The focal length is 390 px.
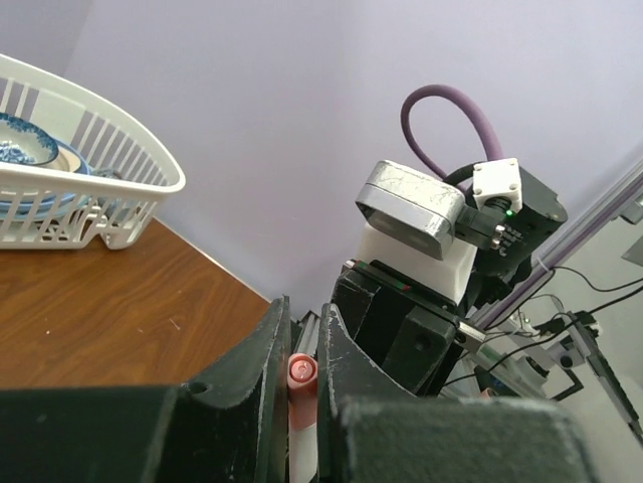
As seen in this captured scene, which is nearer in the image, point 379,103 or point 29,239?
point 29,239

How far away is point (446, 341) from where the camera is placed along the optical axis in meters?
0.177

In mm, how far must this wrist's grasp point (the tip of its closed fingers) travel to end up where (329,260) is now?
722

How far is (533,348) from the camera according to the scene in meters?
0.867

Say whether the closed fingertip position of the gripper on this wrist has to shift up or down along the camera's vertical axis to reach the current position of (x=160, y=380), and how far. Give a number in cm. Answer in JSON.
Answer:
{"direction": "down", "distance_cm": 16.6}

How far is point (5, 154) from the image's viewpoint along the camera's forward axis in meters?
0.557

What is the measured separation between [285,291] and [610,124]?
719 mm

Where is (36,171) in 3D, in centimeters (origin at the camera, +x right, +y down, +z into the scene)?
(-34.7, -8.7, 46.1)

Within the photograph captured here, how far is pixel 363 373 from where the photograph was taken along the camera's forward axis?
0.085 metres

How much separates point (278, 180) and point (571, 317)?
27.21 inches

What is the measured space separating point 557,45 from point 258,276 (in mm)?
735

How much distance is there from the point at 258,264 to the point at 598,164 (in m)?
0.712

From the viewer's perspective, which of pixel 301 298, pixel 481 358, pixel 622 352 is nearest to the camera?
pixel 301 298

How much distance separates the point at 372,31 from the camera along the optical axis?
27.87 inches

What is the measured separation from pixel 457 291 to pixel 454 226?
4.2cm

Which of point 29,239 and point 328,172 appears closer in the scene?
point 29,239

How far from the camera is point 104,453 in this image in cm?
3.5

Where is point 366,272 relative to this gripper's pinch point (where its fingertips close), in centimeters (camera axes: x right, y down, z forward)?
(2.8, -1.0, 5.6)

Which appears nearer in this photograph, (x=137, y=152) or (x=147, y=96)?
(x=137, y=152)

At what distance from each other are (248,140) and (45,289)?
1.483ft

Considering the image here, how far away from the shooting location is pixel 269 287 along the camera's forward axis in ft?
3.006

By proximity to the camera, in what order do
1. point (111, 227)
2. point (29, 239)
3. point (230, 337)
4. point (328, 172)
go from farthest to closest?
point (328, 172) → point (230, 337) → point (111, 227) → point (29, 239)

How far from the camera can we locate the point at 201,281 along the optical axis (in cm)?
77.3

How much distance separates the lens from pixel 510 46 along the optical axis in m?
0.678

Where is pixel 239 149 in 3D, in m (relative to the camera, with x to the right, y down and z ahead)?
(-0.186, -0.200, 0.822)

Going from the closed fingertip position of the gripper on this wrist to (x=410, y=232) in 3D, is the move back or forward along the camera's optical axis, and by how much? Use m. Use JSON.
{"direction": "forward", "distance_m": 0.025}

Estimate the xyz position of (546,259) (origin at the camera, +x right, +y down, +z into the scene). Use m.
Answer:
(0.433, 0.028, 0.771)
